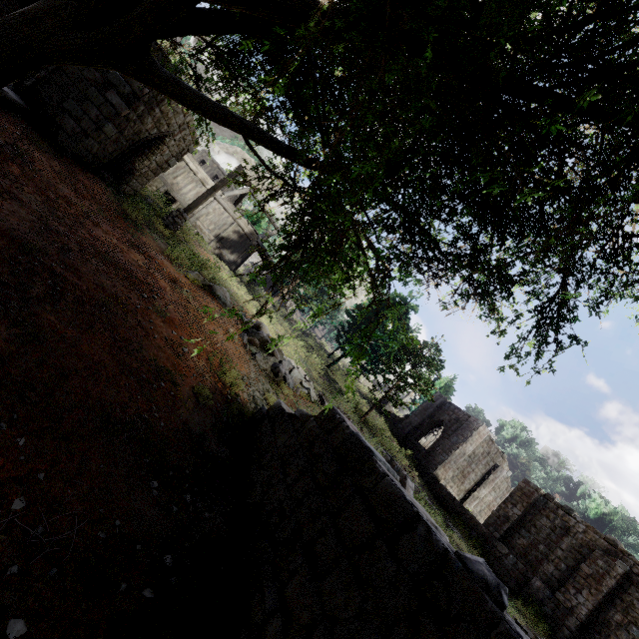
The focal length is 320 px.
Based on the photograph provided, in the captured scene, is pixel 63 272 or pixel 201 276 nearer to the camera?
pixel 63 272

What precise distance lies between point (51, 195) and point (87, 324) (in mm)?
5169

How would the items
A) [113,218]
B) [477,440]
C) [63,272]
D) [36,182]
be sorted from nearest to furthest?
[63,272] → [36,182] → [113,218] → [477,440]

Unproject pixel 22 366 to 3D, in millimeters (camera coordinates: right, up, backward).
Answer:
(-3608, -576, -3881)

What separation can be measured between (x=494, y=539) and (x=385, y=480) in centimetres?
2257

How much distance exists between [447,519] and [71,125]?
27346 mm

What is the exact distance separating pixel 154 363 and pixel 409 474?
2026 cm

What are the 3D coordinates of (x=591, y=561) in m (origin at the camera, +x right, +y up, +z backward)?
(14.18, -12.62, -16.66)

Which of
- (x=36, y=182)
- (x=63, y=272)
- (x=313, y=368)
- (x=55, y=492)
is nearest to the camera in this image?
(x=55, y=492)

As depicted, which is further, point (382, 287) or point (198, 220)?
point (198, 220)

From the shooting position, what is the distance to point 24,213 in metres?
6.39

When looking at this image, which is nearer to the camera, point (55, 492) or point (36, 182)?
point (55, 492)

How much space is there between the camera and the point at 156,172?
15805 millimetres

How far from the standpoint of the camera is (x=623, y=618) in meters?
14.9

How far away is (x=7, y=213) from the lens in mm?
5879

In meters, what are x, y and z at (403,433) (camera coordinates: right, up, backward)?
(7.95, -10.77, -30.09)

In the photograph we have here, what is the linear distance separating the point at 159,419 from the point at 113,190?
430 inches

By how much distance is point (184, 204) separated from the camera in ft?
86.1

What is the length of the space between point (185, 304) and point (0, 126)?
610 cm

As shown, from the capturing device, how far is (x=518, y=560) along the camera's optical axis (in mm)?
18922

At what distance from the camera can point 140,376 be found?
220 inches

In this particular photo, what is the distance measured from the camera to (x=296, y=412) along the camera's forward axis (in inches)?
264

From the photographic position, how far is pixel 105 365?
198 inches
